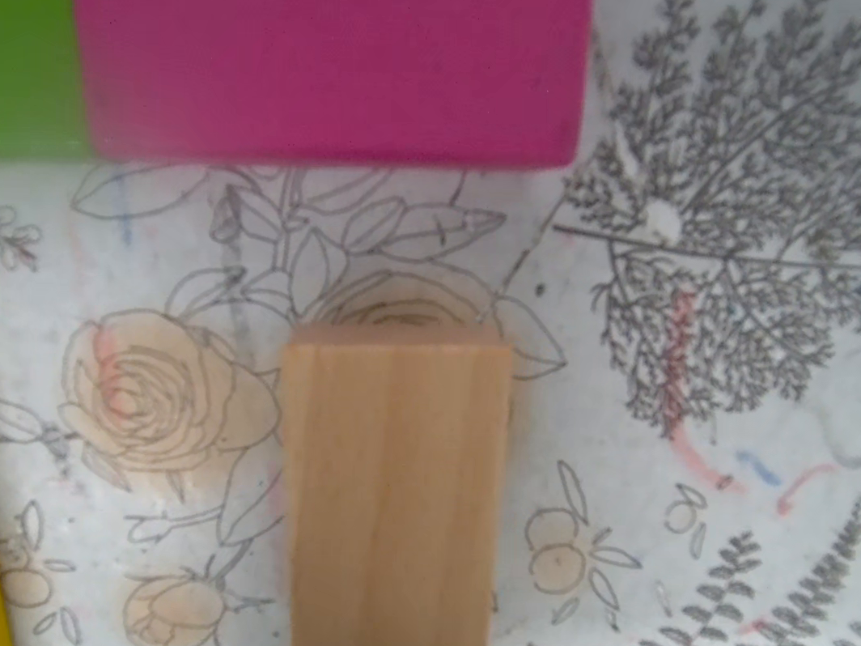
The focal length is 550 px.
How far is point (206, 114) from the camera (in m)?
0.065
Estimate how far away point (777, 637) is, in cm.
11.2
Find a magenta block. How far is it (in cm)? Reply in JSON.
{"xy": [298, 40], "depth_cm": 6.3}
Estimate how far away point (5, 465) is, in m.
0.091
